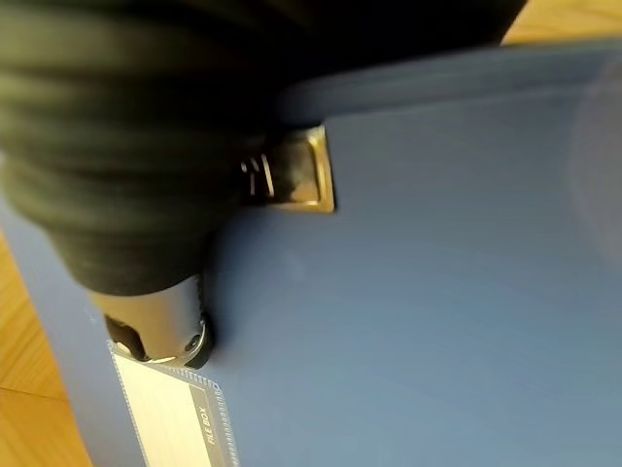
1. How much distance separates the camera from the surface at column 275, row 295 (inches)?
3.2 in
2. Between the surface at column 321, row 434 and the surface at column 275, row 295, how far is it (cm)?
4.8 cm
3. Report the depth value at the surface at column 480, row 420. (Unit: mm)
68 mm
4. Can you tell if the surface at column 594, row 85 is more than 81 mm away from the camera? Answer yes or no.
No
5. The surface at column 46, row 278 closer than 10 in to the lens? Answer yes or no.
Yes
